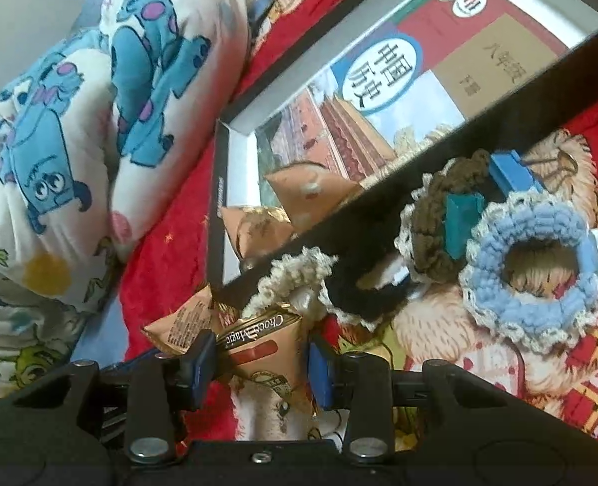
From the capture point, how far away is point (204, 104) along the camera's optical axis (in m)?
0.468

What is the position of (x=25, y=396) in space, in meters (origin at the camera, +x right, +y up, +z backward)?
(-0.062, -0.036, -0.063)

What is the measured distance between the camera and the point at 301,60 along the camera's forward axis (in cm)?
33.6

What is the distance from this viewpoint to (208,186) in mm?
443

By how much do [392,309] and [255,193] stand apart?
0.638 feet

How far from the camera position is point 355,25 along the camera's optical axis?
30.3cm

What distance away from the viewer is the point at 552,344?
125 mm

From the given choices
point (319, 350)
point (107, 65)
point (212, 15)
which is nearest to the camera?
point (319, 350)

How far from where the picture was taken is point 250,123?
1.273 ft

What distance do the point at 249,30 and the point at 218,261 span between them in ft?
1.396

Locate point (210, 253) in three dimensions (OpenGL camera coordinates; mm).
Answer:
(-72, -9, -298)

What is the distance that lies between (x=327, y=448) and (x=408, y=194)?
0.152 m

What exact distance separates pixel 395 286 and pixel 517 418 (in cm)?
12.9

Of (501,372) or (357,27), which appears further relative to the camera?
(357,27)

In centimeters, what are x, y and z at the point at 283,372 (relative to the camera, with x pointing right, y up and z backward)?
(-0.5, -4.7, -13.0)

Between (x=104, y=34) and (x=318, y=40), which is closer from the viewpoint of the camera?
(x=318, y=40)

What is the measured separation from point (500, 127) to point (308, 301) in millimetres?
140

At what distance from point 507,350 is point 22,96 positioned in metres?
0.871

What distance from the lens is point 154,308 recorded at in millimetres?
394

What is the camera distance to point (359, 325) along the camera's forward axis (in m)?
0.203

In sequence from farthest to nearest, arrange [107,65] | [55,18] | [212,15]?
[55,18], [107,65], [212,15]

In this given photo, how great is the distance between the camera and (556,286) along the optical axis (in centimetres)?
13.5

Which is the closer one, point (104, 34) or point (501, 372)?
point (501, 372)
